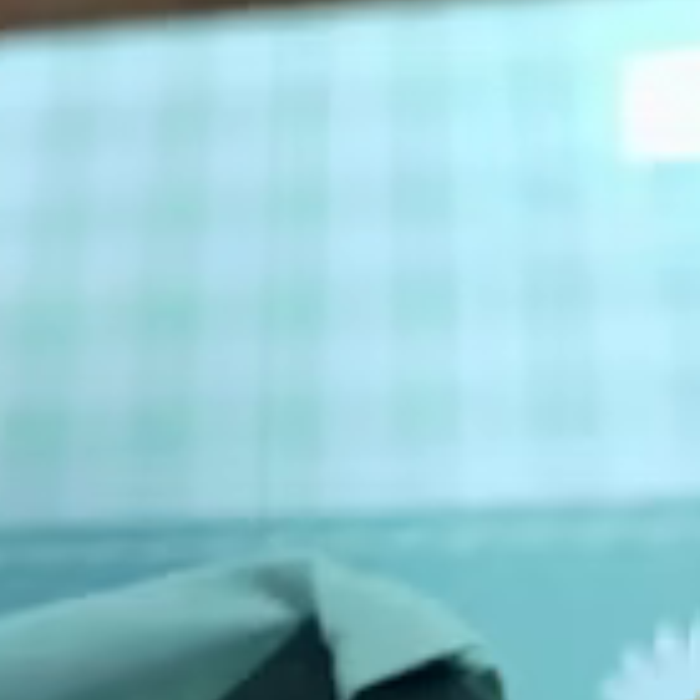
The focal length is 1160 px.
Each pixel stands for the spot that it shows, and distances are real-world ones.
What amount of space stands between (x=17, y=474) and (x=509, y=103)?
375mm

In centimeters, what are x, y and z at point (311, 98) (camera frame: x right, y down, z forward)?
(-2.5, -16.1, 75.8)

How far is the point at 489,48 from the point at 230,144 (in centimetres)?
17.6

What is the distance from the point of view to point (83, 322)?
71.2 centimetres

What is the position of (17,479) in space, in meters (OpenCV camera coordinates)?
(-0.194, 0.076, 0.674)

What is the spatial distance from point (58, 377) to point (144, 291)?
0.07m

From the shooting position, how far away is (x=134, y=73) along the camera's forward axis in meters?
0.79

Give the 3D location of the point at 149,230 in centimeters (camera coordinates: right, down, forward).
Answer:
(-12.6, -7.5, 73.3)

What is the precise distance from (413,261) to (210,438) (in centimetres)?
16.0

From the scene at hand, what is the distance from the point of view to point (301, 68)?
76.9 centimetres

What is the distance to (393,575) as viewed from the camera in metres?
0.62

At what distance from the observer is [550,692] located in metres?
0.58

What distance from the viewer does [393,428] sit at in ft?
2.14

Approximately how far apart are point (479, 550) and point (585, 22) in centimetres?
34.7

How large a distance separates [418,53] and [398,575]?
1.127 feet

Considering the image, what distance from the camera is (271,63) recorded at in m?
0.77

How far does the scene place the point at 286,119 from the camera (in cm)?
75.4

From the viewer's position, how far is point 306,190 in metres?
0.73
